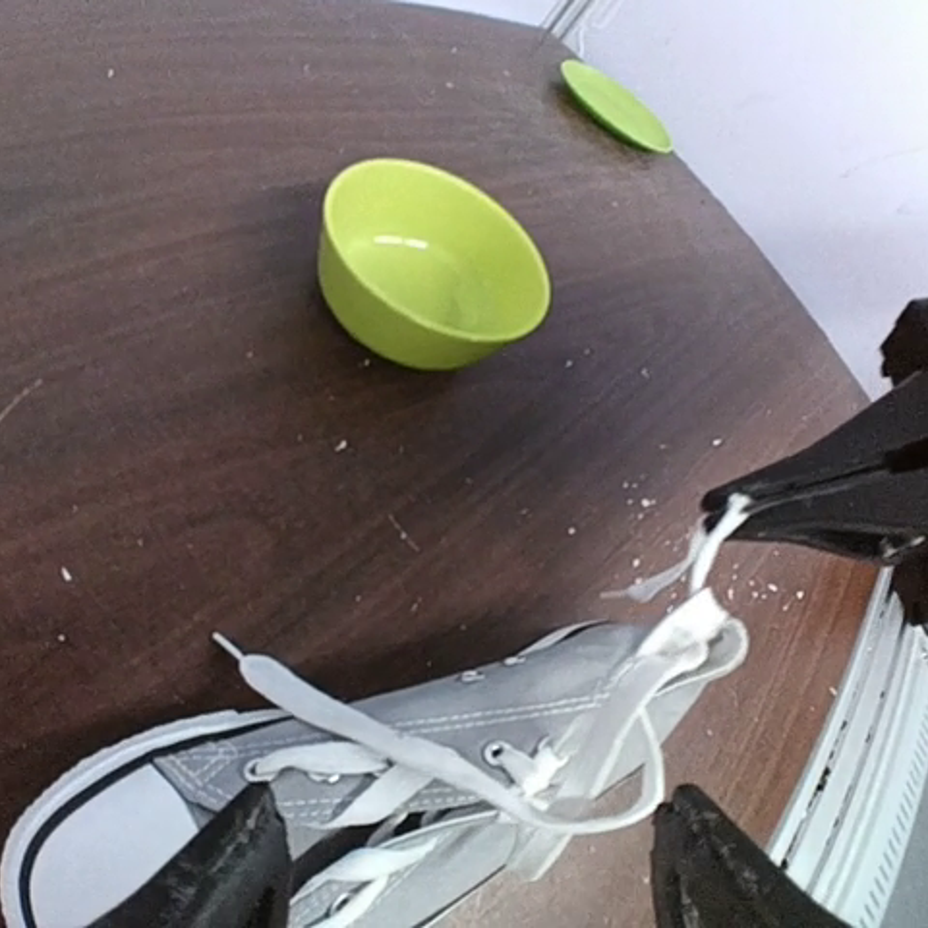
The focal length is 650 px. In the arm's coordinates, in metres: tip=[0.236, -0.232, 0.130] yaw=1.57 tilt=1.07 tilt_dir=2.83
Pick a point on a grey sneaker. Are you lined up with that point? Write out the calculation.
Grey sneaker: pixel (420, 791)
Where the gripper would land if lowered vertically: (339, 827)
Gap right in the picture ≈ 0.020 m
Gap up in the picture ≈ 0.011 m
Picture right, in the arm's axes = (cos(yaw), sin(yaw)) = (cos(1.57), sin(1.57)) = (0.001, 1.000)
Picture up, in the arm's axes = (-sin(yaw), cos(yaw)) = (-1.000, 0.001)
Move = gap right * picture right + gap up * picture up = 0.020 * (0.001, 1.000) + 0.011 * (-1.000, 0.001) = (-0.011, 0.020) m
Target = tip + move = (0.236, -0.232) + (-0.011, 0.020) = (0.225, -0.212) m
Length of the move = sqrt((-0.011)^2 + 0.020^2) = 0.023 m
Lined up (within 0.02 m)? 0.023 >= 0.02, so no
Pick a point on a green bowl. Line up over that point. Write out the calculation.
Green bowl: pixel (434, 275)
Where the gripper would land if lowered vertically: (339, 827)
Gap right in the picture ≈ 0.034 m
Gap up in the picture ≈ 0.256 m
Picture right, in the arm's axes = (cos(yaw), sin(yaw)) = (cos(1.57), sin(1.57)) = (0.001, 1.000)
Picture up, in the arm's axes = (-sin(yaw), cos(yaw)) = (-1.000, 0.001)
Move = gap right * picture right + gap up * picture up = 0.034 * (0.001, 1.000) + 0.256 * (-1.000, 0.001) = (-0.256, 0.034) m
Target = tip + move = (0.236, -0.232) + (-0.256, 0.034) = (-0.020, -0.198) m
Length of the move = sqrt((-0.256)^2 + 0.034^2) = 0.258 m
Already lined up (within 0.02 m)? 0.258 >= 0.02, so no
